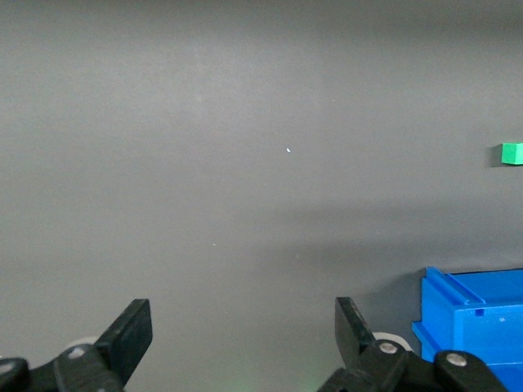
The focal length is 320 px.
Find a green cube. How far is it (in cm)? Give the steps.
Position in the image: (511, 150)
Endpoints: (511, 143), (511, 164)
Span in the image = 164 - 143 = 21 px
Physical span: about 3.6 cm
Depth = focal length * physical span / span in the image = 320 * 3.6 / 21 = 54.9 cm
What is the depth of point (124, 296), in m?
0.62
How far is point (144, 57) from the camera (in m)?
0.54
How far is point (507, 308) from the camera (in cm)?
46.2
